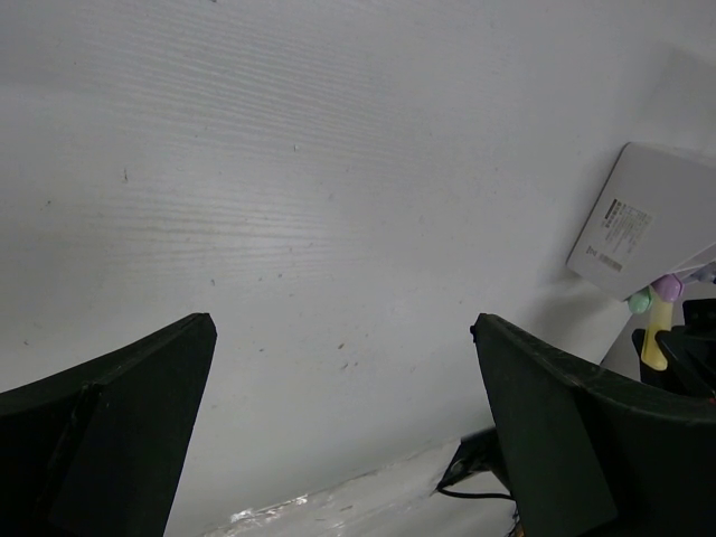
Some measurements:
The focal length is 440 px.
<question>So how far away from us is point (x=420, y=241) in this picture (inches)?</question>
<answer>It's about 13.4 inches away.</answer>
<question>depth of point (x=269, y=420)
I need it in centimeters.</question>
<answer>That's 36.1 centimeters.</answer>
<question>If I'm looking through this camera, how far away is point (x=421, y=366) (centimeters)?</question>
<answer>44.2 centimeters or so.</answer>
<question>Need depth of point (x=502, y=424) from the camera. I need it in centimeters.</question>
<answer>Around 12.4 centimeters.</answer>
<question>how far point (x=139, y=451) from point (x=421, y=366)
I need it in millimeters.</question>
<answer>I get 363 millimeters.</answer>
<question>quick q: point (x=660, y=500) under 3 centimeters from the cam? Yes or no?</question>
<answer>No</answer>
